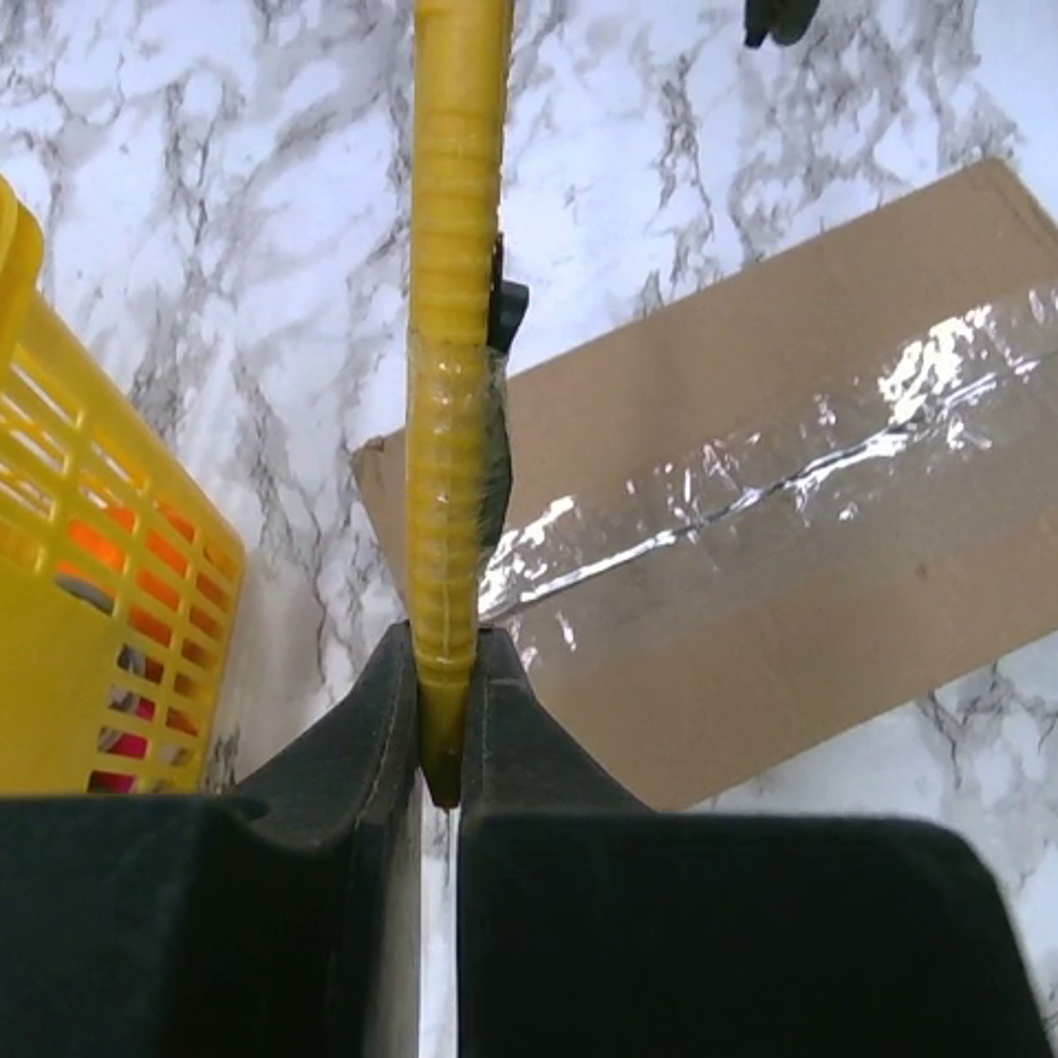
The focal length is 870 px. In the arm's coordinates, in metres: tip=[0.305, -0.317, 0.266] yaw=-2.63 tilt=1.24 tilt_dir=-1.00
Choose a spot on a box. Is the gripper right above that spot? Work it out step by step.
Box: at (884, 457)
Where the gripper would land: (453, 648)
Gap right in the image ~ 0.119 m
Gap up in the image ~ 0.094 m
Image right, in the arm's axes = (cos(yaw), sin(yaw)) = (cos(-2.63), sin(-2.63)) = (-0.872, -0.490)
Image up, in the arm's axes = (-sin(yaw), cos(yaw)) = (0.490, -0.872)
Move = gap right * image right + gap up * image up = 0.119 * (-0.872, -0.490) + 0.094 * (0.490, -0.872) = (-0.058, -0.140) m
New position = tip + move = (0.305, -0.317) + (-0.058, -0.140) = (0.247, -0.457) m
Distance to move = sqrt((-0.058)**2 + (-0.140)**2) = 0.152 m
Lined up (within 0.02 m)? 0.152 >= 0.02, so no
